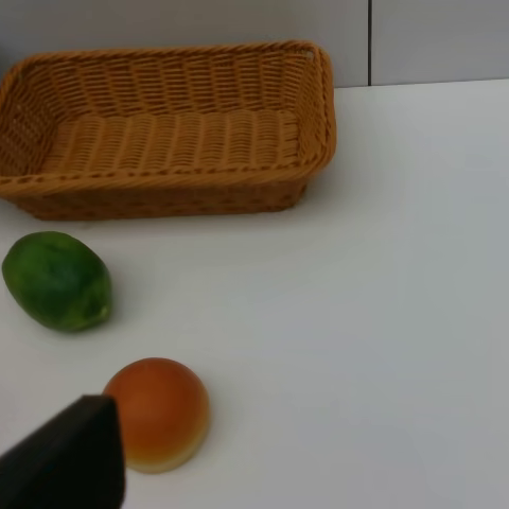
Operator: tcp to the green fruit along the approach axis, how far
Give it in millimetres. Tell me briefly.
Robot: Looking down the gripper's axis, the fingertips are behind the green fruit by 305 mm.
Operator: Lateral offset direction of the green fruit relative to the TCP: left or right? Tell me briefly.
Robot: Aligning the TCP with the green fruit requires a shift to the left.
